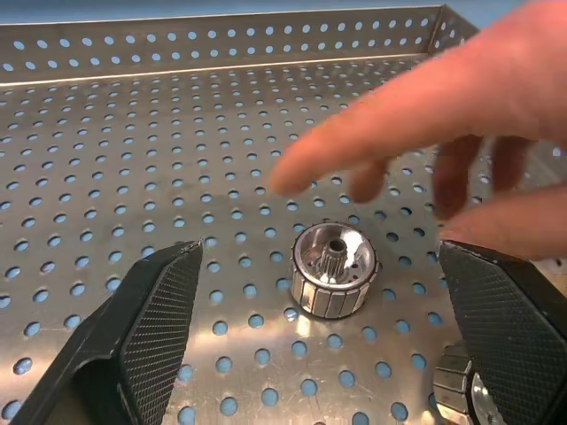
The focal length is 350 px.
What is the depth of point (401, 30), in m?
0.33
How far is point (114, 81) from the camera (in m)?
0.30
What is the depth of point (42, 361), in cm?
14.8
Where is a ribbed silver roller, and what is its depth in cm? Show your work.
Location: (333, 257)
Opposite edges: (333, 317), (336, 223)
Size in the image = √((336 - 333)² + (317 - 223)²) = 94 px
True size ≈ 4.4 cm
Distance from the camera = focal length × true size / size in the image = 350 × 4.4 / 94 = 16.4 cm
